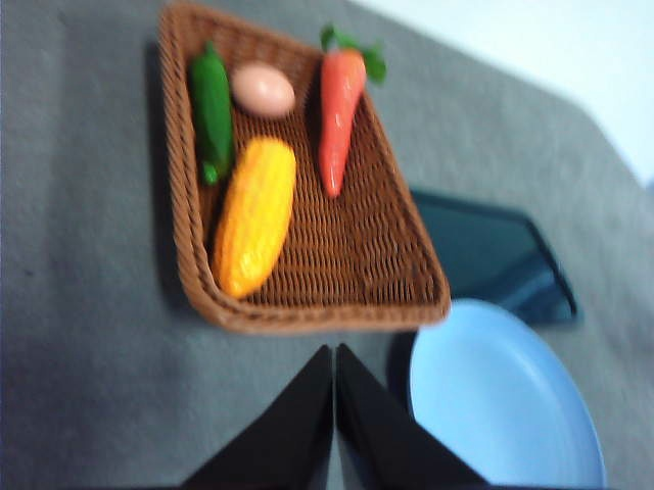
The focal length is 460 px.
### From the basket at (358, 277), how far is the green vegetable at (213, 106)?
Approx. 183 millimeters

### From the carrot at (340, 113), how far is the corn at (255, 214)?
Approx. 180 millimeters

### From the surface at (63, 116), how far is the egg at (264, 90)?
Approx. 165 millimeters

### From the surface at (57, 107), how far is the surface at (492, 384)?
Approx. 420 millimeters

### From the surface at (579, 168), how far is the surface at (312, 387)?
Approx. 867 millimeters

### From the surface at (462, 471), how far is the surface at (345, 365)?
Approx. 40 millimeters

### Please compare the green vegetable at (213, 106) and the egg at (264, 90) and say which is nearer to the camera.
The green vegetable

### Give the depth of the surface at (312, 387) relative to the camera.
Approx. 96 millimeters

